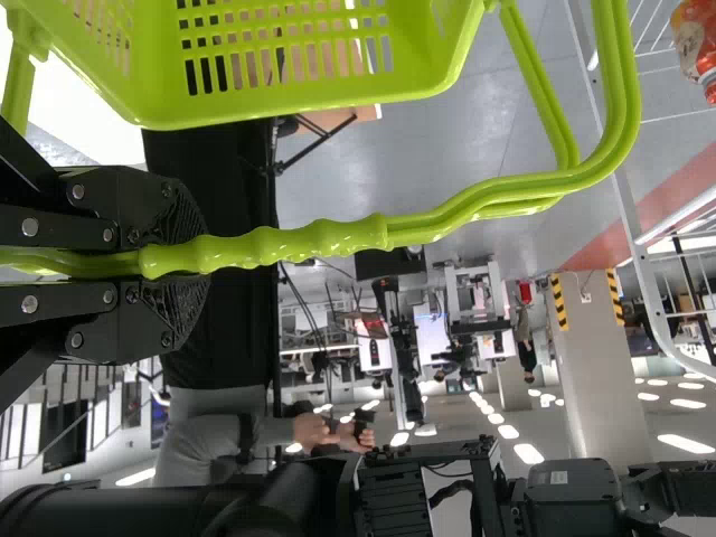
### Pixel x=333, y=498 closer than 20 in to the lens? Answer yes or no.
Yes

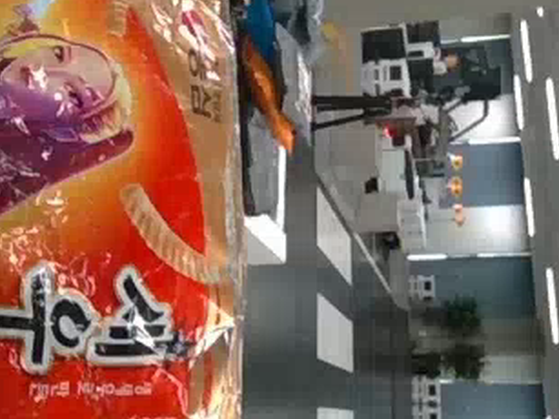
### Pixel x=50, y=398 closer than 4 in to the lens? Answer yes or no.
No

